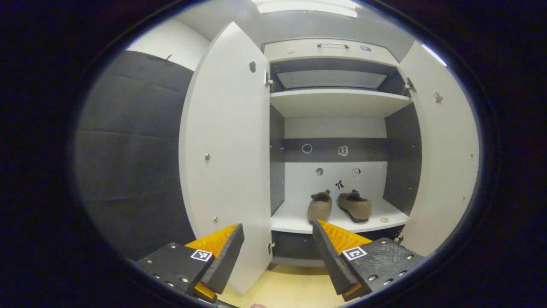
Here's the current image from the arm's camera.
What's the distance to the spot at pixel x=334, y=155 from the camera position? No need to be exact. Write numbers in words. Answer: sixty-two centimetres
Which has the lower depth value, the spot at pixel x=176, y=173 or the spot at pixel x=346, y=130? Answer: the spot at pixel x=346, y=130
What's the range from the camera to the spot at pixel x=160, y=147? No need to be exact. Write numbers in words. Answer: seventy centimetres
